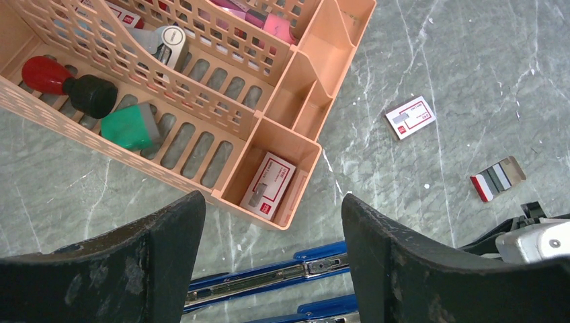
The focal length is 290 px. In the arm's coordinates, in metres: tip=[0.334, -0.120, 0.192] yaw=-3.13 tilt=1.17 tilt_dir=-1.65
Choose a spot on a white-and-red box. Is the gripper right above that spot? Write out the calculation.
White-and-red box: pixel (273, 175)
Going straight down, the gripper lands at: (251, 215)
Gap right in the picture: about 0.030 m
Gap up in the picture: about 0.052 m
Picture right, in the arm's axes = (cos(yaw), sin(yaw)) = (cos(-3.13), sin(-3.13)) = (-1.000, -0.012)
Picture up, in the arm's axes = (-sin(yaw), cos(yaw)) = (0.012, -1.000)
Move = gap right * picture right + gap up * picture up = 0.030 * (-1.000, -0.012) + 0.052 * (0.012, -1.000) = (-0.029, -0.052) m
New position = tip + move = (0.334, -0.120) + (-0.029, -0.052) = (0.305, -0.172) m
Distance to move = sqrt((-0.029)^2 + (-0.052)^2) = 0.060 m
Lined up (within 0.02 m)? 0.060 >= 0.02, so no
